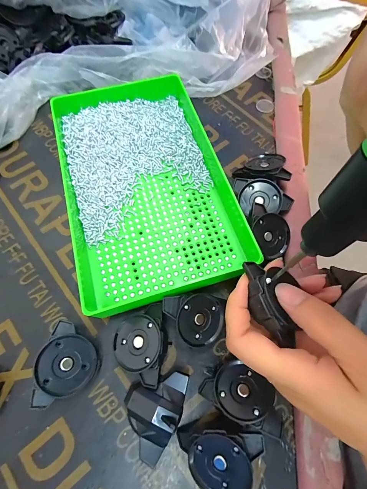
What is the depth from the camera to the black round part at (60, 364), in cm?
19.5
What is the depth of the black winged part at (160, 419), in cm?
18.6
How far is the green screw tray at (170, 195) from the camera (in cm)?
26.0
